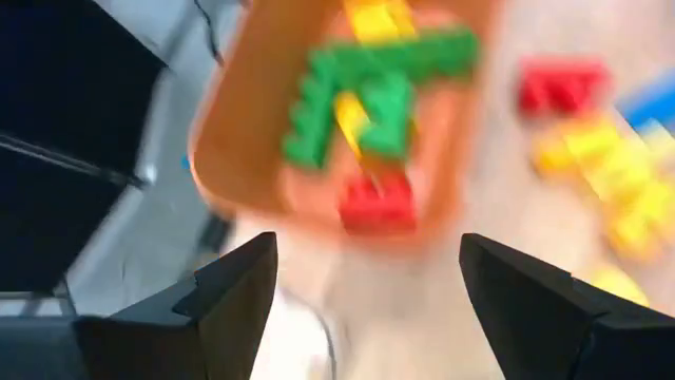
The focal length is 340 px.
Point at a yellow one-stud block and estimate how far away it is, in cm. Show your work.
Pixel: (350, 112)
Endpoints: (342, 129), (368, 117)
Size in pixels = √((368 - 342)² + (129 - 117)²) = 29 px
Physical size ≈ 2.6 cm
Distance = focal length · physical size / size in pixels = 340 · 2.6 / 29 = 30.5 cm
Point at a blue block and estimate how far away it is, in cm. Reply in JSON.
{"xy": [650, 103], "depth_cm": 28.1}
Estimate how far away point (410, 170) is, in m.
0.314
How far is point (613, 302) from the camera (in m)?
0.064
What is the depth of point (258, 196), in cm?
26.4
